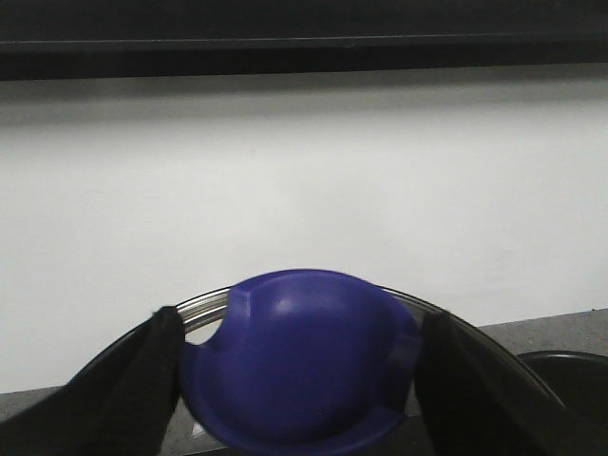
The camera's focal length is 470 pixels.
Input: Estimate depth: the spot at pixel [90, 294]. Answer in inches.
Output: Approx. 16.5in
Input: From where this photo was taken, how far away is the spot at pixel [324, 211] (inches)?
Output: Approx. 16.9in
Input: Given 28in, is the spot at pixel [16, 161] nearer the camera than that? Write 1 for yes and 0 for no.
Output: 1
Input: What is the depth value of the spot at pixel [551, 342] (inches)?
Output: Approx. 20.5in
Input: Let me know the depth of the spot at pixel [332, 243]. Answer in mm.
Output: Approx. 449mm
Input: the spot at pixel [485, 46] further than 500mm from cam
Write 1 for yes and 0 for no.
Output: 0
